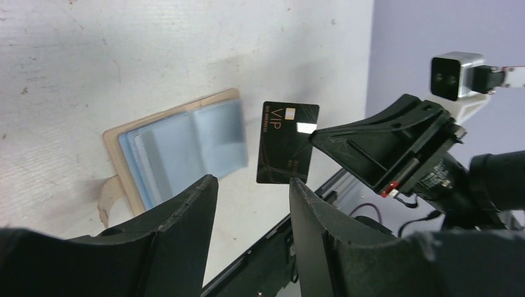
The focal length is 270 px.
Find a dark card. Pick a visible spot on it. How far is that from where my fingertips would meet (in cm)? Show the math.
Where the fingertips would meet: at (251, 182), depth ≈ 14.9 cm
Dark card: at (288, 126), depth ≈ 25.6 cm
Ahead = object depth − fingertip depth = 25.6 − 14.9 = 10.7 cm
Right of the fingertips ≈ 3.2 cm
Down from the fingertips ≈ -4.1 cm
Total distance = √(ahead² + right² + down²) = √(10.7² + 3.2² + (-4.1)²) = 11.9 cm
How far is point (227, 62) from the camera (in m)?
0.31
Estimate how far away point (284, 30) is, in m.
0.37
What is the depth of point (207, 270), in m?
0.36
